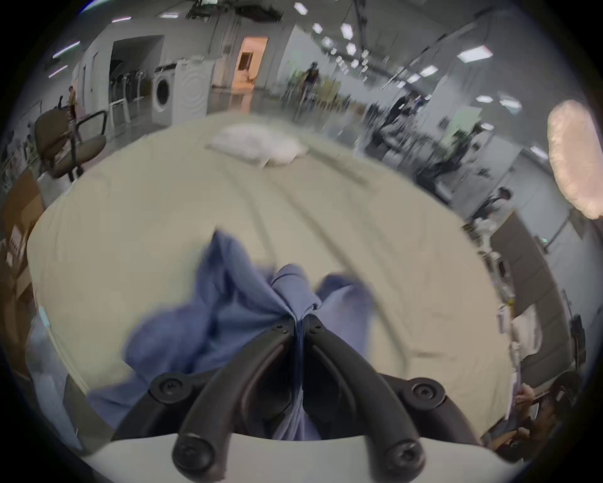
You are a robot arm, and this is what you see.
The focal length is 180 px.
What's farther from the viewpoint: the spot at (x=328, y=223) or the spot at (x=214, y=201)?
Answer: The spot at (x=328, y=223).
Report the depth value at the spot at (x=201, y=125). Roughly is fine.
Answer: 57 cm.
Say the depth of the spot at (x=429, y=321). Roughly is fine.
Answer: 30 cm.
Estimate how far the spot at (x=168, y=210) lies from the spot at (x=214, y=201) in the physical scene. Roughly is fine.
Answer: 9 cm.
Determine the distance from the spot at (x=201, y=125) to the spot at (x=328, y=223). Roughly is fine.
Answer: 69 cm.
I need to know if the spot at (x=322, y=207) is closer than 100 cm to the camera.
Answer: Yes.
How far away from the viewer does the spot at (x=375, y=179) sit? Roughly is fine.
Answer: 68 cm.
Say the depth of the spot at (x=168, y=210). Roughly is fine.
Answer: 27 cm.
